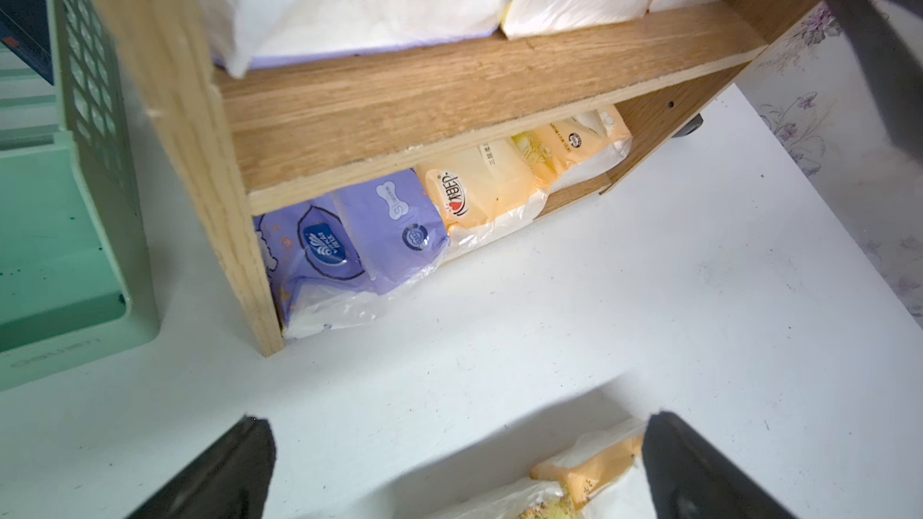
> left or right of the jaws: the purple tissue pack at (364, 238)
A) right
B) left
B
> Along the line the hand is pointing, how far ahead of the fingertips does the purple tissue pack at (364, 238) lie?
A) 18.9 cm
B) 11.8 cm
B
